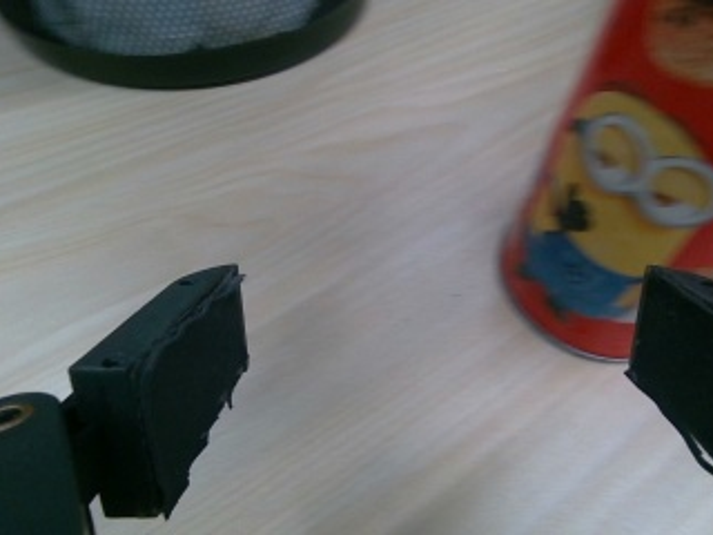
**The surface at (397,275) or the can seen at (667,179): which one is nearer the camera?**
can seen at (667,179)

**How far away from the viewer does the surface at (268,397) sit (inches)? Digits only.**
5.8

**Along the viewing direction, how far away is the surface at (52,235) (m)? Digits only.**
0.178

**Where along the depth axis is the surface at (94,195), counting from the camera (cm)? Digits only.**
18.8

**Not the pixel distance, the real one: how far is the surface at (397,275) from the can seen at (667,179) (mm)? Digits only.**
91

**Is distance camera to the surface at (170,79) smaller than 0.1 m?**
No.

